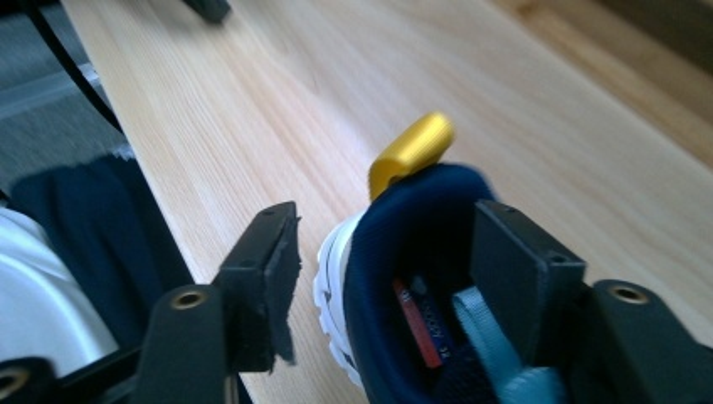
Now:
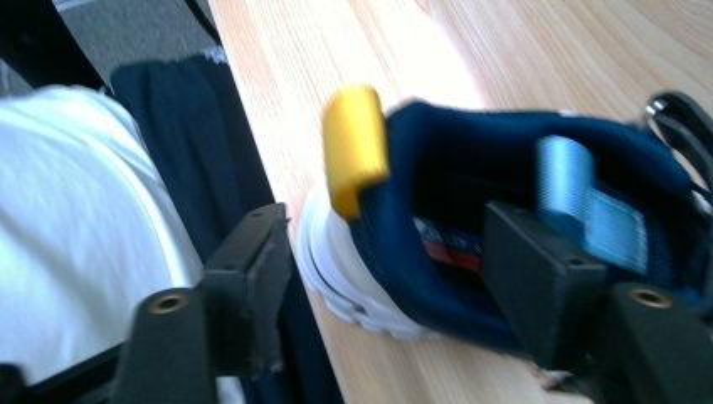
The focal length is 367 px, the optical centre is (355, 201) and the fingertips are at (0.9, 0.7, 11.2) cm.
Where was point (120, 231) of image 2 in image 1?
[30, 340]
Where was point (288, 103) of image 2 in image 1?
[199, 188]
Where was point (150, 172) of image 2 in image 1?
[63, 275]
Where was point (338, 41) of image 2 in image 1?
[242, 127]
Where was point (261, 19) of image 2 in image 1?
[165, 116]
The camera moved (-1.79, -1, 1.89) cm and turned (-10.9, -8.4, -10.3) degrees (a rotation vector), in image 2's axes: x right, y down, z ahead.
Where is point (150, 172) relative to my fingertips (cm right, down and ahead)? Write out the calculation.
Same point in image 1: (63, 275)
Lens distortion: small, but there's too little parallax to triangulate reliably
Depth by eye ≈ 22.4 cm
Right of the camera = (x - centre x) · depth / focal length = (150 - 355) · 22.4 / 367 = -12.5 cm
Down from the camera = (y - centre y) · depth / focal length = (172 - 201) · 22.4 / 367 = -1.8 cm
From the fingertips = (right, down, depth) - fingertips = (-12.5, -1.8, 22.4) - (0.9, 0.7, 11.2) = (-13.4, -2.5, 11.2) cm
Would the fingertips close on that exact spot? no
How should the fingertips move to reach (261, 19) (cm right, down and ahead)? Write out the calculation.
Same point in image 1: (165, 116)
Lens distortion: small
Without the rotation = (165, 116) rotated by (10.9, 8.4, 10.3) degrees = (242, 17)
Parallax in x = 242 - 261 = -19 px
Pixels from centre = 242 - 355 = -113 px
Depth = (focal length · move right - pixels from centre · move ahead) / parallax = (367 · (-1.79) - (-113) · 1.89) / (-19) = (-656.93 - (-213.57)) / (-19) = -443.36 / (-19) = 23.3 cm
Right of the camera = (x - centre x) · depth / focal length = (261 - 355) · 23.3 / 367 = -6.0 cm
Down from the camera = (y - centre y) · depth / focal length = (19 - 201) · 23.3 / 367 = -11.6 cm
From the fingertips = (right, down, depth) - fingertips = (-6.0, -11.6, 23.3) - (0.9, 0.7, 11.2) = (-6.9, -12.3, 12.1) cm
Would the fingertips close on that exact spot? no
